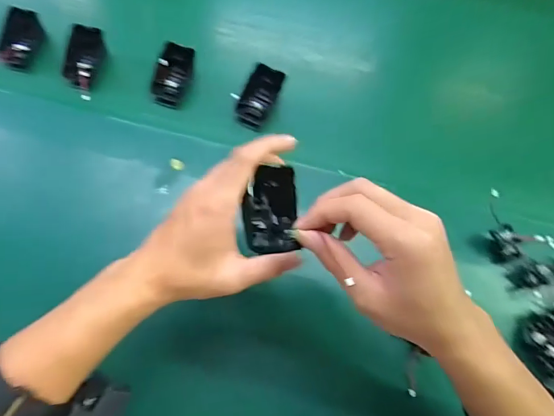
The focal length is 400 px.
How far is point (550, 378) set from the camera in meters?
0.400

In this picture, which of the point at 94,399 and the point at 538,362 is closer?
the point at 94,399

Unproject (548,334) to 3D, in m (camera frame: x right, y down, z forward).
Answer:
(0.259, 0.120, 0.415)

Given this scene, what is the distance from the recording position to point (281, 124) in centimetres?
120.4

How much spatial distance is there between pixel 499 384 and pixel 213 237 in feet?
0.684

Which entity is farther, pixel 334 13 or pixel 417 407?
pixel 334 13

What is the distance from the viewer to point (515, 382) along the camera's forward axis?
28.9 centimetres

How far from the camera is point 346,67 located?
1058mm

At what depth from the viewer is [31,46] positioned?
19.17 inches

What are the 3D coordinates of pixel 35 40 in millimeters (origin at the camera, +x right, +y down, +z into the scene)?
(-325, -225, 489)

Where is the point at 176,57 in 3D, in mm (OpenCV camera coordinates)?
(-125, -184, 462)

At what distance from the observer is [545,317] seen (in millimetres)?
414

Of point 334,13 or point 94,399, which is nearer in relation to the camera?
point 94,399

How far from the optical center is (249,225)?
0.313 metres

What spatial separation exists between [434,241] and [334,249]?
0.202 feet

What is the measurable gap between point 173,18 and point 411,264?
102.2cm

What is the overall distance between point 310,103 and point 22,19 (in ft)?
2.684

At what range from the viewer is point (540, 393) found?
0.984ft

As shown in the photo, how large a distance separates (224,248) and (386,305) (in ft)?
0.370

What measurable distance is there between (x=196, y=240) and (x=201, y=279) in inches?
1.08

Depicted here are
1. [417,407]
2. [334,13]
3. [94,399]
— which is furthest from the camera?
[334,13]

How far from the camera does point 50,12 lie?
143.9cm

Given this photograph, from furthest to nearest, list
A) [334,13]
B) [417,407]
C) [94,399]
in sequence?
[334,13] > [417,407] > [94,399]
